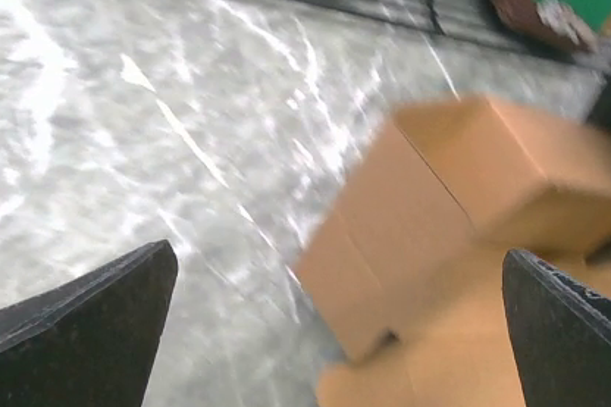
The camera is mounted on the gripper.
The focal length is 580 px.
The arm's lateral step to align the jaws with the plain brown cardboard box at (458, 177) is 43 mm right.
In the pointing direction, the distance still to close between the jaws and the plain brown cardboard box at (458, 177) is 60 mm.
